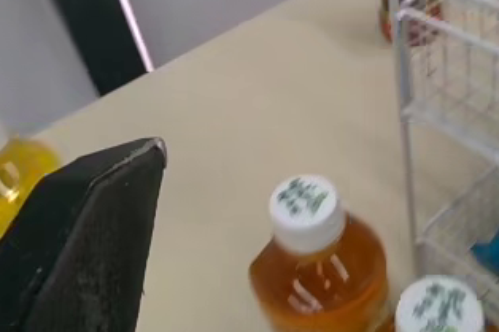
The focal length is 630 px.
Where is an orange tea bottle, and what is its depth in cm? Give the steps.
Position in the image: (318, 278)
Edge pixels: (259, 302), (385, 302)
Size in pixels = 385 - 259 = 126 px
Physical size ≈ 5.5 cm
Distance from the camera = focal length · physical size / size in pixels = 630 · 5.5 / 126 = 27.5 cm
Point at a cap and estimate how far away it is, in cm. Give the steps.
Position in the image: (439, 315)
Edge pixels: (396, 328), (485, 328)
Size in pixels = 485 - 396 = 89 px
Physical size ≈ 2.9 cm
Distance from the camera = focal length · physical size / size in pixels = 630 · 2.9 / 89 = 20.5 cm
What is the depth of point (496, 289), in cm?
36.8
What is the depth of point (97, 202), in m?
0.075
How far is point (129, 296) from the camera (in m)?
0.084
